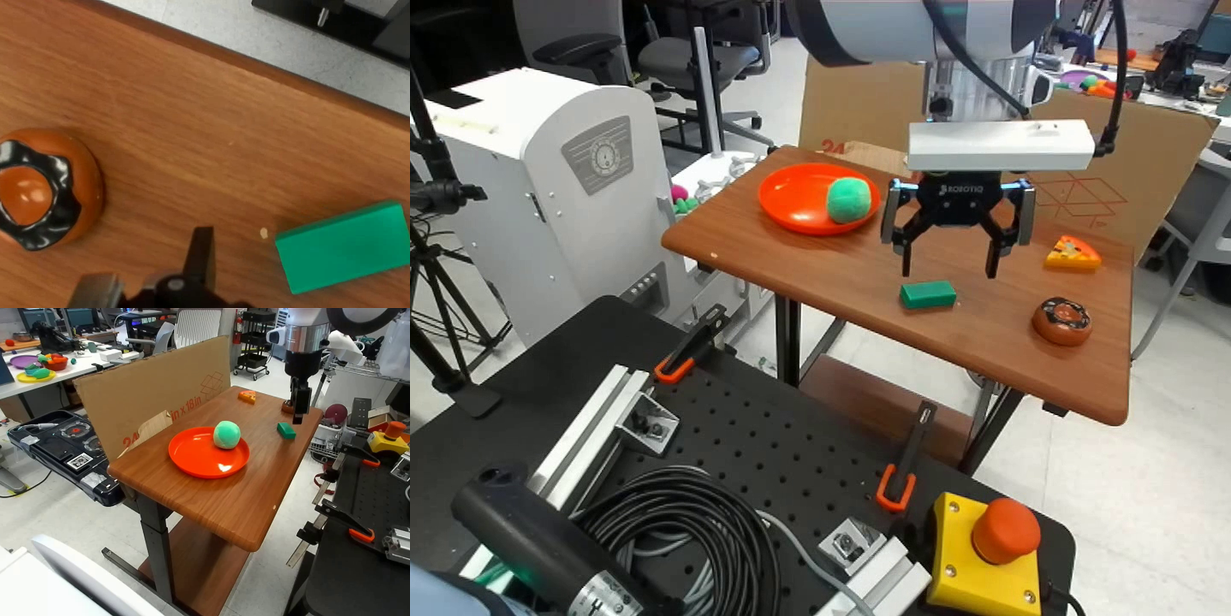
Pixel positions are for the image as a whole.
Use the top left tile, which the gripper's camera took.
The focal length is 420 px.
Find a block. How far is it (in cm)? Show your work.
Position in the image: (346, 249)
Edge pixels: (282, 265), (408, 229)
Apparent size = √((408 - 282)² + (265 - 229)²) = 131 px
Actual size ≈ 6.0 cm
Depth = focal length × actual size / apparent size = 420 × 6.0 / 131 = 19.2 cm
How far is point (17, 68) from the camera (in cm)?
21.6
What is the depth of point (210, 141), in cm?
21.2
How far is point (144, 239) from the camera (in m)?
0.224
